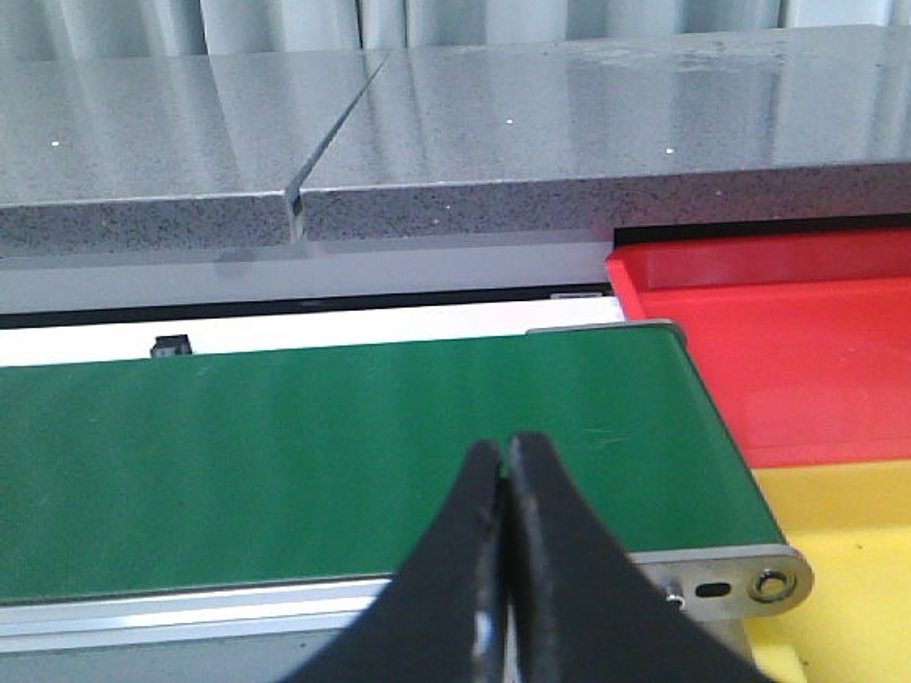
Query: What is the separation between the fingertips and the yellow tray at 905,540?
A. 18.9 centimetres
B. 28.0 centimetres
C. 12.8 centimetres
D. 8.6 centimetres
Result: B.
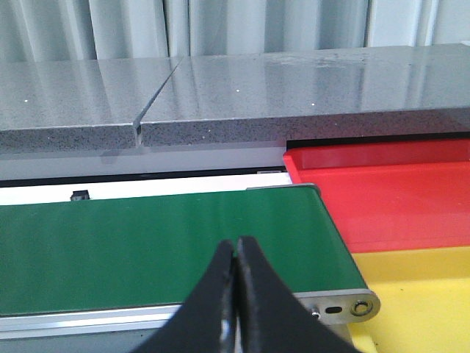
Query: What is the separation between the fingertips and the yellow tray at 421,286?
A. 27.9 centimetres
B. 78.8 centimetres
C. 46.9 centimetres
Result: A.
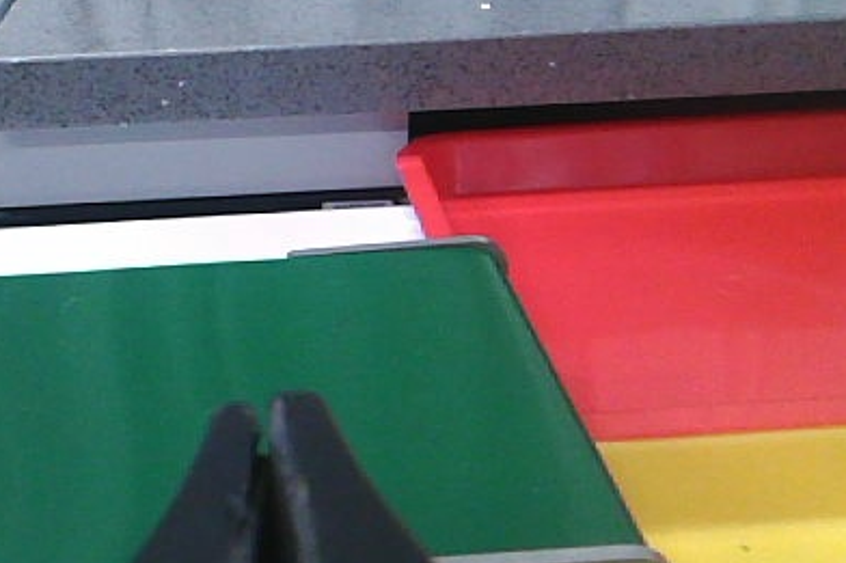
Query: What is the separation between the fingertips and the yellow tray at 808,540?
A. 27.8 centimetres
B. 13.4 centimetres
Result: A.
